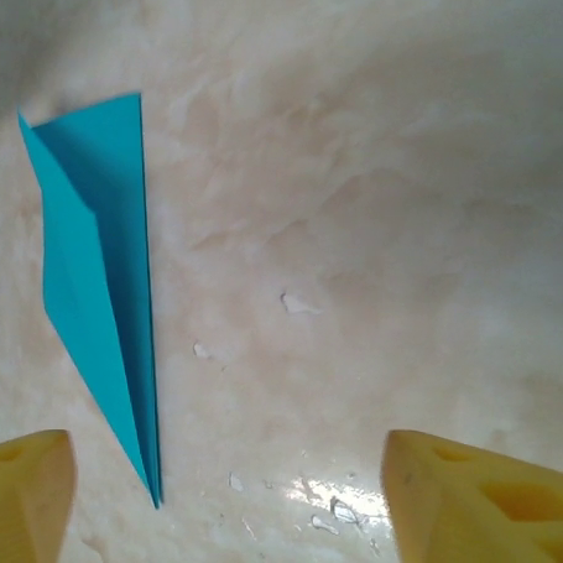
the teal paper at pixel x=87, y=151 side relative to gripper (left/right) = left
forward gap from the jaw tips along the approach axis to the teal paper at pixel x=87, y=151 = 7.5 inches
